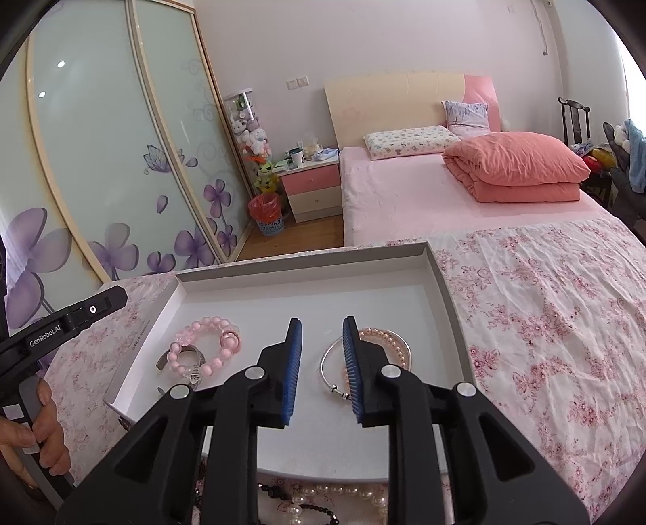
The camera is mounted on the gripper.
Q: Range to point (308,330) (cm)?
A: about 22.7 cm
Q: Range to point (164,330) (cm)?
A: about 26.8 cm
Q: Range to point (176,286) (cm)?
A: about 30.4 cm
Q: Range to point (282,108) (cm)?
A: about 176.8 cm
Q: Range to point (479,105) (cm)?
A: about 143.5 cm
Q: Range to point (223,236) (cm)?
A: about 171.0 cm
